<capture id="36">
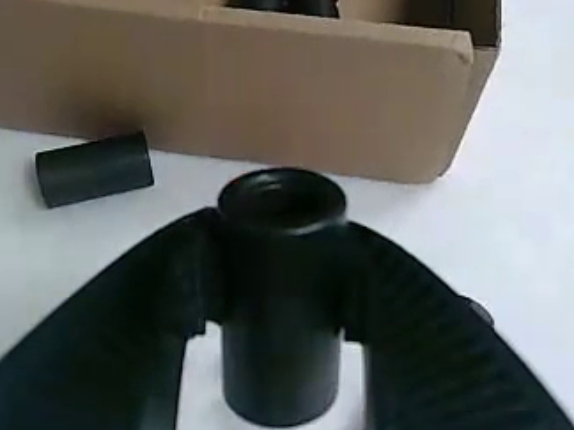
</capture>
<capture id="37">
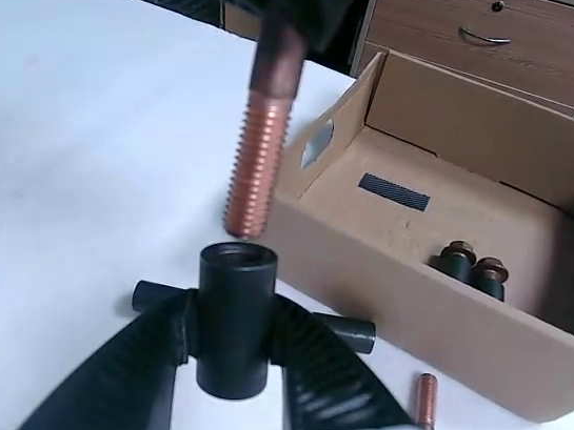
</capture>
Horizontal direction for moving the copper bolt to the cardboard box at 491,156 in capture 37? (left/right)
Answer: right
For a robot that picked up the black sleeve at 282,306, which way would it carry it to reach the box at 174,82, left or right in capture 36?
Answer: left
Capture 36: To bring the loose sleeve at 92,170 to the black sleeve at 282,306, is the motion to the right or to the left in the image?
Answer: right
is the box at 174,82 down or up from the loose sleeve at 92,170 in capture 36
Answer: up
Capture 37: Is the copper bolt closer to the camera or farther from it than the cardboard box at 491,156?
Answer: closer
